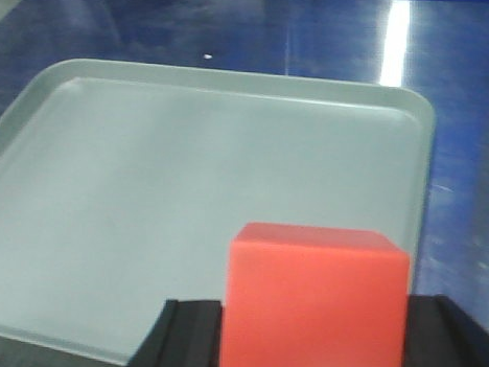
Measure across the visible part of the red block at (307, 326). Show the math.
True span ≈ 3.3 cm
Edge pixels: (223, 320), (404, 333)
Span in the image = √((404 − 223)² + (333 − 320)²) = 181 px
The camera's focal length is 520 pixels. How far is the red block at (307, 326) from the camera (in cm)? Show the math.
Depth = focal length × true span / span in the image = 520 × 3.3 / 181 = 9.5 cm
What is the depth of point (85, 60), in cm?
44.9
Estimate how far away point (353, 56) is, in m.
0.443
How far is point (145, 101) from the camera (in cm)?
42.6
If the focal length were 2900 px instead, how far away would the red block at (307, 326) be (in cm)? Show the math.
Depth = focal length × true span / span in the image = 2900 × 3.3 / 181 = 52.9 cm
